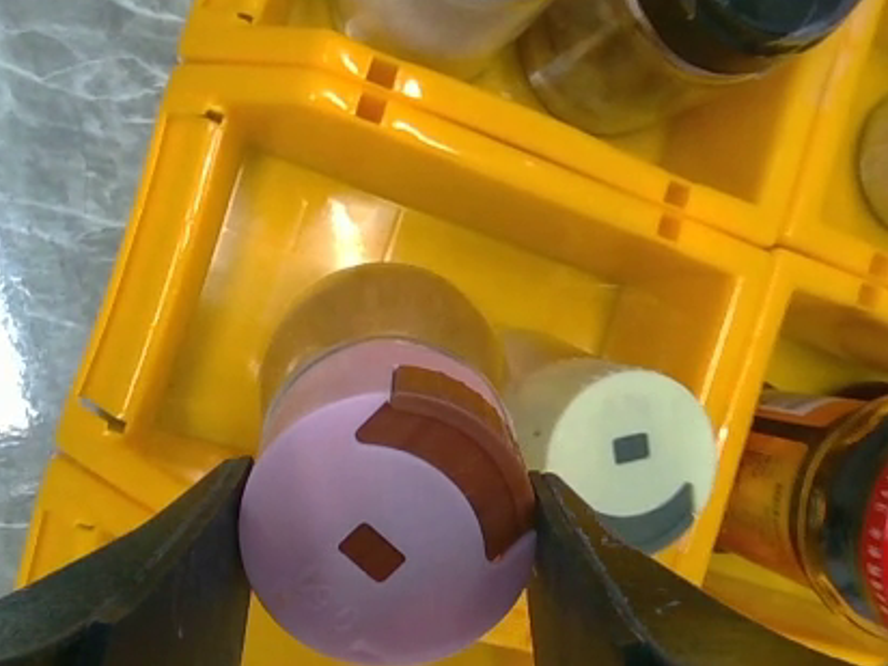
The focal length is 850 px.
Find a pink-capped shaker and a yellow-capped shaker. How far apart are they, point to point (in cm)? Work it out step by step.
Pink-capped shaker: pixel (373, 559), depth ~ 12.9 cm
Yellow-capped shaker: pixel (619, 449), depth ~ 20.3 cm
Offset in the image plane ~ 5.5 cm
Depth offset = 20.3 - 12.9 = 7.4 cm
Total distance = sqrt(offset in the image plane**2 + depth offset**2) = sqrt(5.5**2 + 7.4**2) = 9.2 cm
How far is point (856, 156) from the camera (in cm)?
33.0
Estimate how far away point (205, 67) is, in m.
0.24
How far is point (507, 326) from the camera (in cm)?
30.5
